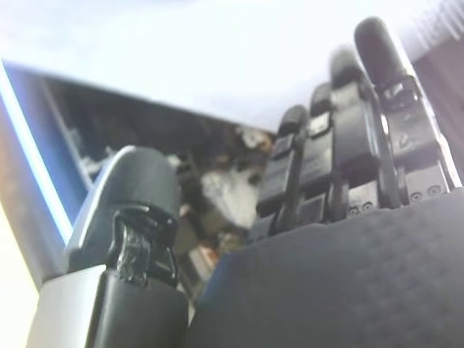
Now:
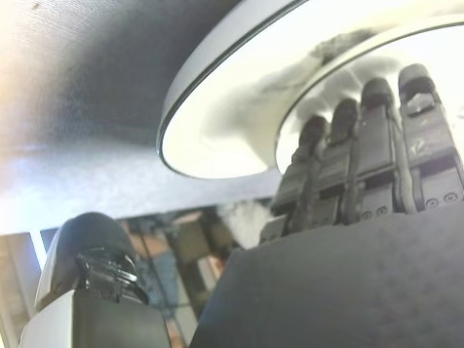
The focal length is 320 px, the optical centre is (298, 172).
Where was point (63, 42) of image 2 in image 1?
out of view
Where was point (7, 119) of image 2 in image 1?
out of view
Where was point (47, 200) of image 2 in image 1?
[60, 22]
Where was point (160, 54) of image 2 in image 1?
out of view
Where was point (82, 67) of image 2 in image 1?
out of view
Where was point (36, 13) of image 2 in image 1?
out of view
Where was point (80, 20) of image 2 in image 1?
out of view
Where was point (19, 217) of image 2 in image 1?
[37, 44]
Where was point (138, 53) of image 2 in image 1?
out of view
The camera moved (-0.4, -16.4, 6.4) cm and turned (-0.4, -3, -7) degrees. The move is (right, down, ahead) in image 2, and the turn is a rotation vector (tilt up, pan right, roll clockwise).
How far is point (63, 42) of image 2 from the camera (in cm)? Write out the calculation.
In image 1: out of view, so can't triangulate
Depth by eye ≈ 9.9 cm
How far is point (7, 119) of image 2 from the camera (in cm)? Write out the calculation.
In image 1: out of view, so can't triangulate
Depth by eye ≈ 12.0 cm
